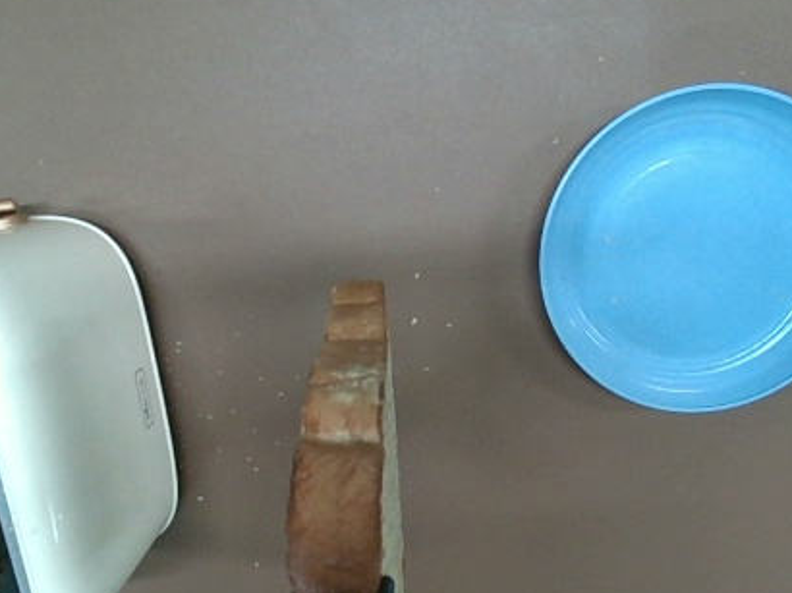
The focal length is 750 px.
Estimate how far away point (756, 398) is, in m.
0.471
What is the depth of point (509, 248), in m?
0.476
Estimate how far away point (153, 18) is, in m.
0.450
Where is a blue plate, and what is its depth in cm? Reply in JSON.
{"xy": [711, 230], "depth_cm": 46.0}
